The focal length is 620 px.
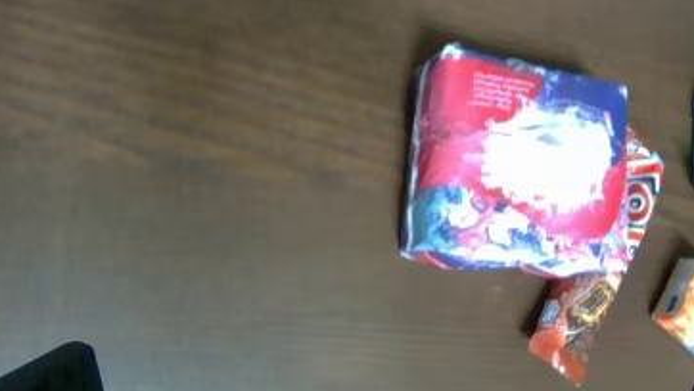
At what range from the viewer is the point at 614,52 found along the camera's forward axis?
440 millimetres

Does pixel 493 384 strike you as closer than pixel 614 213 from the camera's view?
No

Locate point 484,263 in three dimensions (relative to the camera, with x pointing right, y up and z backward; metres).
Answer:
(0.077, -0.038, -0.344)

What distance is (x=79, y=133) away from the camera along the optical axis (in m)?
0.332

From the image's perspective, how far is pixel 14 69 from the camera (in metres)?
0.325

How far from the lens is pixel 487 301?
392mm

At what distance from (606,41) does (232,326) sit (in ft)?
1.068

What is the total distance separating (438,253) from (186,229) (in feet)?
0.445

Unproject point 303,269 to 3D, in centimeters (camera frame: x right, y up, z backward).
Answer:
(-2.4, -4.2, -36.0)

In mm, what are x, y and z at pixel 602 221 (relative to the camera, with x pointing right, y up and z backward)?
(147, -15, -347)

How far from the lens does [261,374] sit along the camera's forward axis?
34.8 cm

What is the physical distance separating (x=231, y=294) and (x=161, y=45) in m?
0.142

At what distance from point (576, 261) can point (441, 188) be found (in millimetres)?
89

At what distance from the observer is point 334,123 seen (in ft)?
1.222

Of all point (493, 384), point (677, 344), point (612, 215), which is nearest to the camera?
point (612, 215)

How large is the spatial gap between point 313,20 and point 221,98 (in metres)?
0.075

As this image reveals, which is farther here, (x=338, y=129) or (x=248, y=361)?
(x=338, y=129)

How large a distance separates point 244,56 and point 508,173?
164 mm

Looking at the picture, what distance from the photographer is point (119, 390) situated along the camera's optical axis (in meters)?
0.327

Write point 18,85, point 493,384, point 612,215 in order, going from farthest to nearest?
point 493,384 > point 612,215 > point 18,85

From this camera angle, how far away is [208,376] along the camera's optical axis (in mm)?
340

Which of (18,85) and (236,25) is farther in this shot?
(236,25)

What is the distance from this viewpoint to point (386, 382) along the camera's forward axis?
14.52 inches
